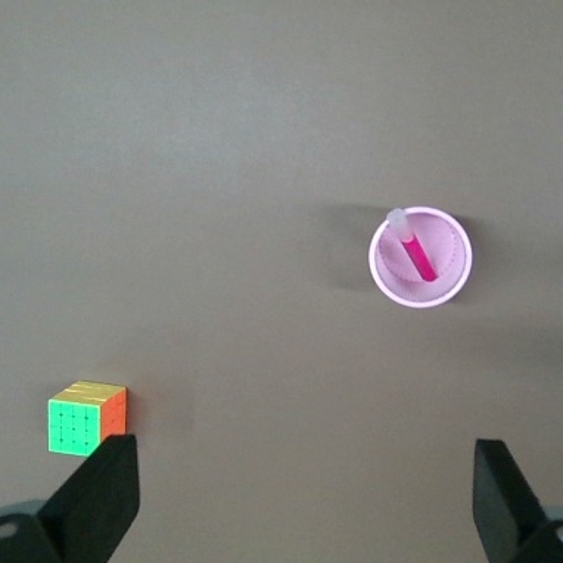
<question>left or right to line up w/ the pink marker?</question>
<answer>right</answer>
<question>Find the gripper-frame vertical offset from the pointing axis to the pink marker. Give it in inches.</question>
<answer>up 2.5 inches</answer>
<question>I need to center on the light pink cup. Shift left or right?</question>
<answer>right</answer>
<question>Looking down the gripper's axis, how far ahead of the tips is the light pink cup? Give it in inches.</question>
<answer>15.0 inches</answer>
